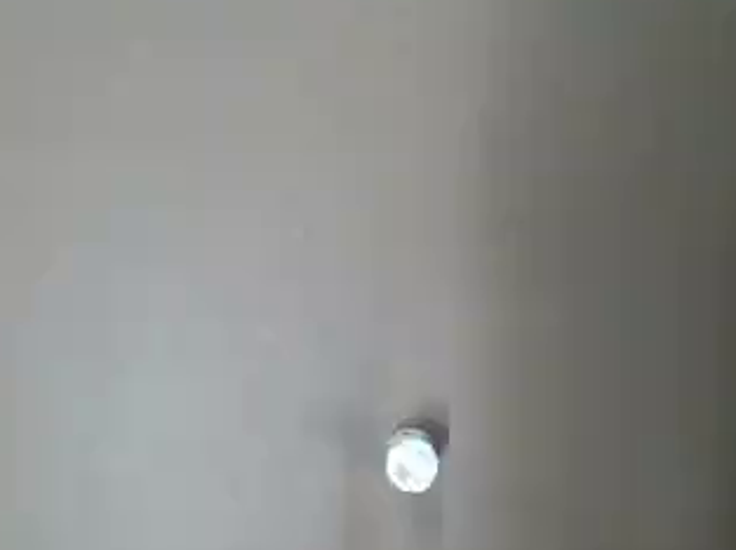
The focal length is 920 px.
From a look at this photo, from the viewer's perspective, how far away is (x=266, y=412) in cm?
62.0

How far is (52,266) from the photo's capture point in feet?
2.01

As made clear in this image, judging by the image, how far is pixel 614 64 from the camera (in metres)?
0.61

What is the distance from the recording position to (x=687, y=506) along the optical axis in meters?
0.62

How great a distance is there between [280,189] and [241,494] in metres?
0.21

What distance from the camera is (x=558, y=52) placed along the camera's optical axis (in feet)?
1.99

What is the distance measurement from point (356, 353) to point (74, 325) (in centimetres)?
19.3

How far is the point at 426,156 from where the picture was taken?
609mm

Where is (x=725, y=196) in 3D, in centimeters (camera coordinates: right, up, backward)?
(23.3, 5.0, -61.1)

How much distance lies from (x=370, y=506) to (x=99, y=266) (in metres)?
0.25

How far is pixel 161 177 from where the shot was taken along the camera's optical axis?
23.98 inches

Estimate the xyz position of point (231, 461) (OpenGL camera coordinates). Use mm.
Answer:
(-95, -130, -622)

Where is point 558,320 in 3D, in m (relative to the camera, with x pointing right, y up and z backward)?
(0.127, -0.032, -0.616)

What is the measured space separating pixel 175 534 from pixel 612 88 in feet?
1.38

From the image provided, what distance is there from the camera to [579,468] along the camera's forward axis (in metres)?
0.62

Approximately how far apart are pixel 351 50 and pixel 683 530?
396 millimetres

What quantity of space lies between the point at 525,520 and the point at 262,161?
304mm

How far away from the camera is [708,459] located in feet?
2.04
